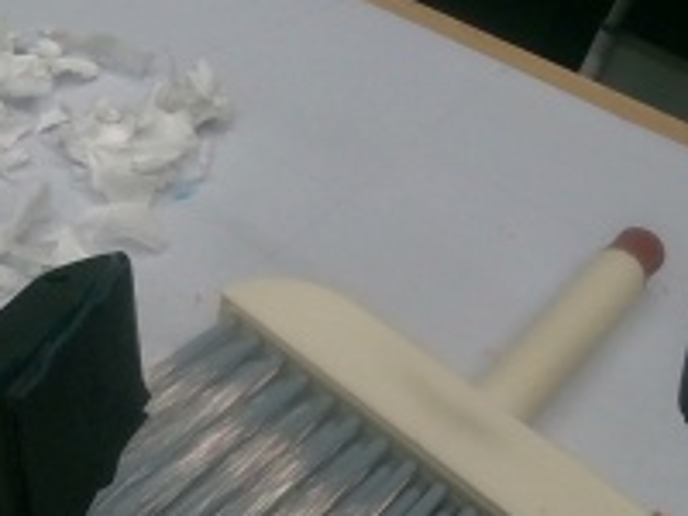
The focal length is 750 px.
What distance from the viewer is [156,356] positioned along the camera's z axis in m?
0.23

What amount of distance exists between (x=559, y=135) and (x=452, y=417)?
0.26m

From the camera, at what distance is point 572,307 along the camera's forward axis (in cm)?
27.9

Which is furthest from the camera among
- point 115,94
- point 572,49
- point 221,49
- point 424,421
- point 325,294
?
point 572,49

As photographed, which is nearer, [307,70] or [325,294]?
[325,294]

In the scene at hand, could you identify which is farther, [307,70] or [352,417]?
[307,70]

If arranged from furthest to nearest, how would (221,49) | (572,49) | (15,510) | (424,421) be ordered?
(572,49)
(221,49)
(424,421)
(15,510)

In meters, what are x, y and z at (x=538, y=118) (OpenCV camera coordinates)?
(0.111, -0.079, 0.427)

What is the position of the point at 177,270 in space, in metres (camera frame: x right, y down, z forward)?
(-0.057, 0.004, 0.257)

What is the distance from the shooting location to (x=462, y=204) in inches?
13.21

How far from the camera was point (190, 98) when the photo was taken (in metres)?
0.35

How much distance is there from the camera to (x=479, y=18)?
183.8 centimetres

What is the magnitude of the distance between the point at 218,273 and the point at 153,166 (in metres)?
0.07

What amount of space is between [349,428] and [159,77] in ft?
0.74

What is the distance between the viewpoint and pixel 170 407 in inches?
7.75

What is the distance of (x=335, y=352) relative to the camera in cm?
21.8

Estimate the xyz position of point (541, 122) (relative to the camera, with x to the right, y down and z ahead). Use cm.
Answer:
(11.3, -7.7, 42.6)

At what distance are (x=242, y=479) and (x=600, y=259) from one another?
185mm

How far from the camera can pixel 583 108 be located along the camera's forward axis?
0.45 metres

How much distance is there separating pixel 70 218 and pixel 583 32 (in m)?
1.60

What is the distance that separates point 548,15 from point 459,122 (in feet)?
4.74

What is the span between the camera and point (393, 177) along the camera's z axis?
1.118 ft

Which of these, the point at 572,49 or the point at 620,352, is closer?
the point at 620,352
